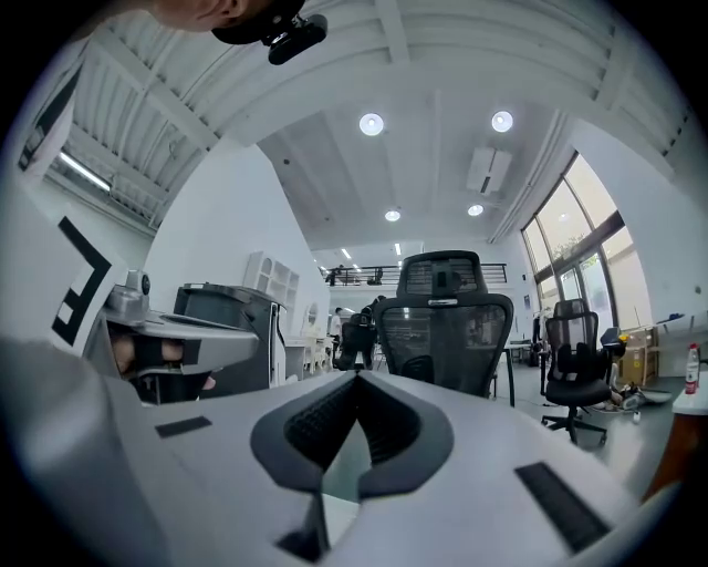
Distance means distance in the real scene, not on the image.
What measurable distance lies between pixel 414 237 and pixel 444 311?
671.5cm

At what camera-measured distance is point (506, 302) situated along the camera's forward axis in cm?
45.3

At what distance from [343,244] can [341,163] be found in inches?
129.19

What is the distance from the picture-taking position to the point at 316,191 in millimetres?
5510

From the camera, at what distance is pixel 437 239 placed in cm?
592.2

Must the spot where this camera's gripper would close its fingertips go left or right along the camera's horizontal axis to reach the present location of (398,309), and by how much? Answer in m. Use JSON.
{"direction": "right", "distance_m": 0.171}

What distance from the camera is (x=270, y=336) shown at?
1024 mm

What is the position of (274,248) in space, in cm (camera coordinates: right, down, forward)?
(-144.5, -71.4, 279.6)

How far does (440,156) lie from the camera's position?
11.939 feet

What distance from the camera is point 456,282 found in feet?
1.663

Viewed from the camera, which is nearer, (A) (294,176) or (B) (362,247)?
(A) (294,176)

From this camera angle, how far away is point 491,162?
296.4 cm

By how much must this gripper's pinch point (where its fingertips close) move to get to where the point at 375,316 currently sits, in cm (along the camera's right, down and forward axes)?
(8.9, 6.0, 56.4)

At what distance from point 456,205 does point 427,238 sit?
163.7 cm

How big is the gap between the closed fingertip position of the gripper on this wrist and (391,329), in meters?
0.575

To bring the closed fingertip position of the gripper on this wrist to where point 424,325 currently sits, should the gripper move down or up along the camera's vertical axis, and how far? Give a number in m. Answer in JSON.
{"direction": "down", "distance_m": 0.083}

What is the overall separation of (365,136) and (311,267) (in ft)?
12.639

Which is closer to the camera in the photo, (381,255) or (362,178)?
(362,178)

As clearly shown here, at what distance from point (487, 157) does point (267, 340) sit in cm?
569.0

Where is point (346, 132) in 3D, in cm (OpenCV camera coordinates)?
(-23.0, -419.0, 353.0)

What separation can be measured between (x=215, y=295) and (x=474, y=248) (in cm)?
707.2

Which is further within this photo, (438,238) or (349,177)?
(438,238)

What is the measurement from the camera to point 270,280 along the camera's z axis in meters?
2.444

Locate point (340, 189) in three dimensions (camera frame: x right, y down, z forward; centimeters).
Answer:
(-53.9, -348.9, 541.9)

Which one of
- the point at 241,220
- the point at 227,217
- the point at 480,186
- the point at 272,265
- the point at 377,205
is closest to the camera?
the point at 227,217

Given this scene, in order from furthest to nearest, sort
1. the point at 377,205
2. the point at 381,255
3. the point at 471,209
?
the point at 381,255 → the point at 377,205 → the point at 471,209

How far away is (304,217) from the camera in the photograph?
679.6 centimetres
